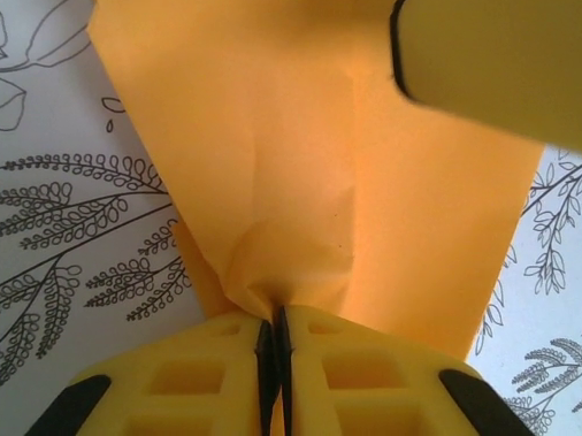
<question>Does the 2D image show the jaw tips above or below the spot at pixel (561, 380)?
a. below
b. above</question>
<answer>b</answer>
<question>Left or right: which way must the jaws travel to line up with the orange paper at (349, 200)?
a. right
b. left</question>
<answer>a</answer>
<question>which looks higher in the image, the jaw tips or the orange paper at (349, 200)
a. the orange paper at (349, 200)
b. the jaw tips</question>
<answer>a</answer>
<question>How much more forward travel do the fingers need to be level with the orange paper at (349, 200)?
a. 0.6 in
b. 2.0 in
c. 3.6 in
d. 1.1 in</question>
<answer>a</answer>
